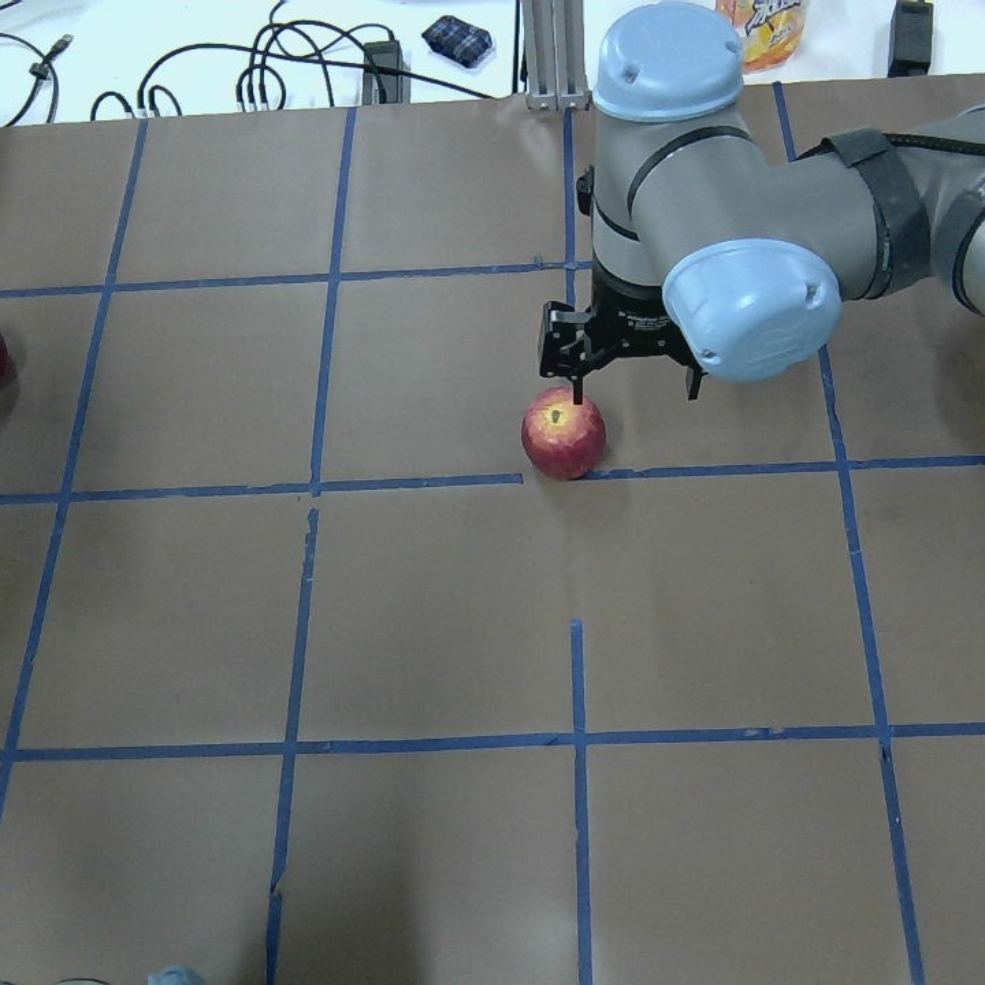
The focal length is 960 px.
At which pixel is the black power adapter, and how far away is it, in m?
(911, 23), 1.175 m
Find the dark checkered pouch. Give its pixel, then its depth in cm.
(464, 44), 121.0 cm
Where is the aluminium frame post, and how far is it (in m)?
(554, 30), 0.976 m
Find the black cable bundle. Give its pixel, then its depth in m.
(381, 59), 1.186 m
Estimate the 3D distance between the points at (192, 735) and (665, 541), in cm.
43.8
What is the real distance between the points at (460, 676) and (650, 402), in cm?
31.2
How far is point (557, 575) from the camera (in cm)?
84.4
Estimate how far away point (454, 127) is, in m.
1.074
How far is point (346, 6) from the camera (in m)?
1.283
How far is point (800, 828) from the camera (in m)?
0.748
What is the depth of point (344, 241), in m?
1.008
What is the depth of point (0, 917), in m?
0.750
